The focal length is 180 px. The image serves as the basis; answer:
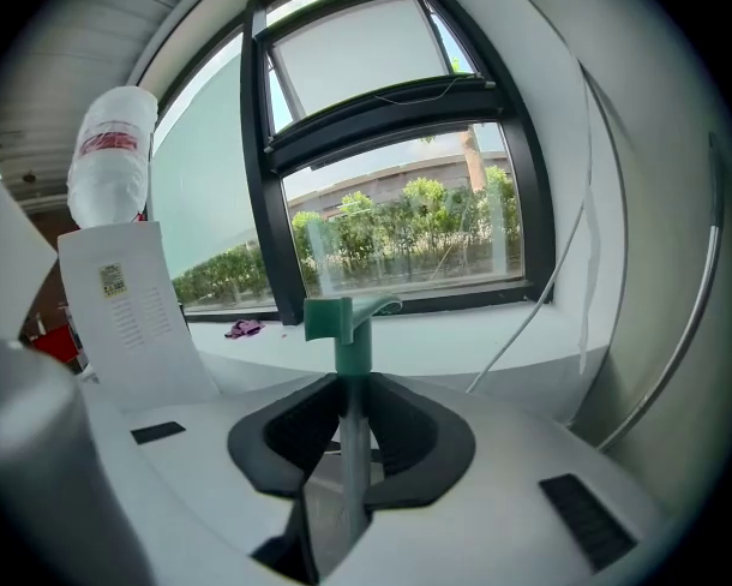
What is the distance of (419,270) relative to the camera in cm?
66.6

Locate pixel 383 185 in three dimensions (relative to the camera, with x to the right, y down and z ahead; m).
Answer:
(0.066, -0.386, 0.586)

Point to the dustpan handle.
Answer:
(349,340)

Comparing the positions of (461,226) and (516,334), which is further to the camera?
(461,226)

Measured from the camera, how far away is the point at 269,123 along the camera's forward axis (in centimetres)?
49.9

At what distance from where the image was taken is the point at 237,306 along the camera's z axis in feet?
3.135

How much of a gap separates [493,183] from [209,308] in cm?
175.4

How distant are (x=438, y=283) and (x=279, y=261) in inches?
23.97

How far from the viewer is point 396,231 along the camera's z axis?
63.5cm

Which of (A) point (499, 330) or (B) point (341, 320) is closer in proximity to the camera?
(B) point (341, 320)

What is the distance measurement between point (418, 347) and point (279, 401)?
40.6cm

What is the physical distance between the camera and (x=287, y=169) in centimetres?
59.4

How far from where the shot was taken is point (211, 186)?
0.704 metres

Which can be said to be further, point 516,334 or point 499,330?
point 499,330

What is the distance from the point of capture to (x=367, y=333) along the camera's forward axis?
9.9 centimetres

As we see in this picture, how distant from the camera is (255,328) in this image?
0.701 meters

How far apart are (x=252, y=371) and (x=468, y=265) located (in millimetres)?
815

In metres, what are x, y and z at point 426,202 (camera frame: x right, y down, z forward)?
(0.216, -0.316, 0.576)
